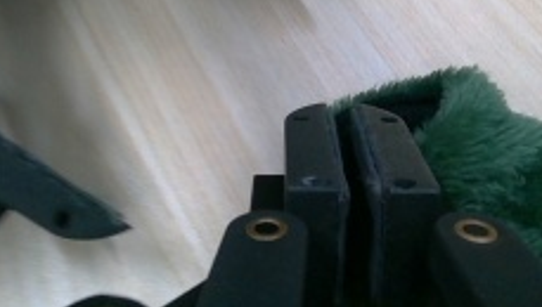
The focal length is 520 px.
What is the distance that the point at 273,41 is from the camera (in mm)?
134

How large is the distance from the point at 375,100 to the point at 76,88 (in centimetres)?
7.7

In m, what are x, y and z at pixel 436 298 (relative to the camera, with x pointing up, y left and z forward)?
(-0.019, -0.022, 0.069)

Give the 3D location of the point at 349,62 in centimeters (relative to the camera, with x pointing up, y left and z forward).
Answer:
(2.3, -2.0, 13.0)

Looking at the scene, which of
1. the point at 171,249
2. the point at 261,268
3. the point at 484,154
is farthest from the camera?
the point at 171,249

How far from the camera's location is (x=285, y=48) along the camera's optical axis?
133 millimetres

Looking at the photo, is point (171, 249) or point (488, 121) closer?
point (488, 121)

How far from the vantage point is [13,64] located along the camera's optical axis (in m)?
0.135

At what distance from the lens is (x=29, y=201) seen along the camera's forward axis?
9.0cm

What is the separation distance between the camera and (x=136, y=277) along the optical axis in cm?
11.2

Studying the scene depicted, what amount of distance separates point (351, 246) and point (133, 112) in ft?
0.232

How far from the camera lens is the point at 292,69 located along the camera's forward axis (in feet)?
0.426

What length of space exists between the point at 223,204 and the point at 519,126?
0.209ft

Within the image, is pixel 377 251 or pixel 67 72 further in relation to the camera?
pixel 67 72

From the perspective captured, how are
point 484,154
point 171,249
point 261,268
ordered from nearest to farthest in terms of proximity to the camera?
1. point 261,268
2. point 484,154
3. point 171,249

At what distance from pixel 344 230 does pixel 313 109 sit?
2.7 cm

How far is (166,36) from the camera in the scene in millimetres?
136

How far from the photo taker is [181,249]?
11.4 cm

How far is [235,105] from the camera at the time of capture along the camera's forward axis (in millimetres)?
127

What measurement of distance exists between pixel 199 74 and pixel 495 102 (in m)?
0.073

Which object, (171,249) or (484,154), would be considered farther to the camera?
(171,249)

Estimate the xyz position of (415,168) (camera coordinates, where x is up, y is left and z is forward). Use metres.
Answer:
(-0.002, -0.021, 0.073)

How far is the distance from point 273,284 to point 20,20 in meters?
0.118
